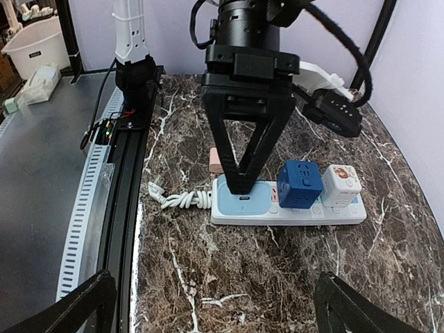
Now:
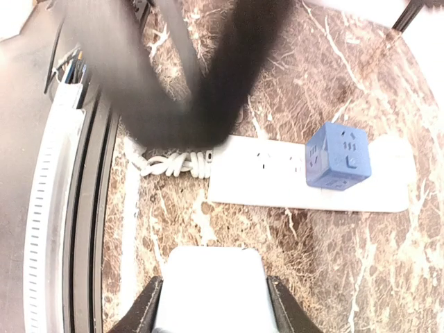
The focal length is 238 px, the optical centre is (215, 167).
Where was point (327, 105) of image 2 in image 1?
[294, 154]
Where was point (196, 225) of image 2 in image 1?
[203, 241]
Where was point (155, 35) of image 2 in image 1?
[163, 111]
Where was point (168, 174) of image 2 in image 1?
[181, 206]
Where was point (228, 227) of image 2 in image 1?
[226, 242]
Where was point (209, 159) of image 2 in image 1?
[210, 196]
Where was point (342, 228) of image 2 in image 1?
[314, 238]
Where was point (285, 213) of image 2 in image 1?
[267, 230]
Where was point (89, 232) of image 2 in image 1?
[121, 249]
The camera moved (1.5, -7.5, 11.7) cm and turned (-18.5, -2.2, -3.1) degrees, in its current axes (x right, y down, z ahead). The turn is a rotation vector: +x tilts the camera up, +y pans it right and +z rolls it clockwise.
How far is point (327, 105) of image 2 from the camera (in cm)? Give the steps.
Match in image 1: (294, 154)
Lens distortion: too large to triangulate
Estimated depth: about 35.5 cm
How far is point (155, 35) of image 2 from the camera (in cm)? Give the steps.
Match in image 1: (163, 111)
Lens distortion: too large to triangulate
Estimated depth: about 38.4 cm
